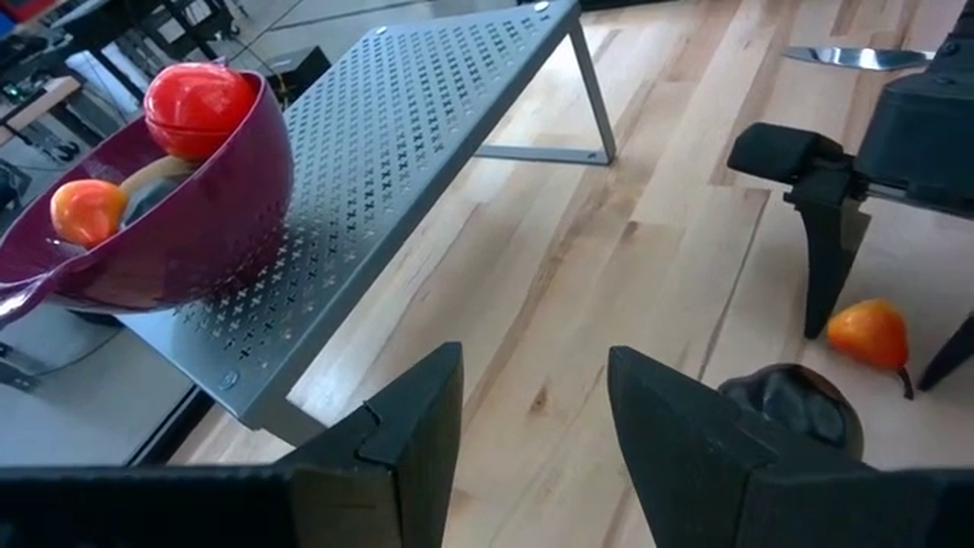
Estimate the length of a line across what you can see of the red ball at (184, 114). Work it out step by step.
Physical span ≈ 5.4 cm
Edges: (156, 143), (231, 68)
Apparent span = √((231 − 156)² + (143 − 68)²) = 106 px
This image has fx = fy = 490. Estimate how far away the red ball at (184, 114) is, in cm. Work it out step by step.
Depth = focal length × physical span ÷ apparent span = 490 × 5.4 ÷ 106 = 25.0 cm
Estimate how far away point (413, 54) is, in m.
0.37
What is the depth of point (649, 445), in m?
0.09
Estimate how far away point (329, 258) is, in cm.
24.4
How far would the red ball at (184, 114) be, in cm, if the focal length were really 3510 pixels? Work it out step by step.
Depth = focal length × physical span ÷ apparent span = 3510 × 5.4 ÷ 106 = 178.8 cm
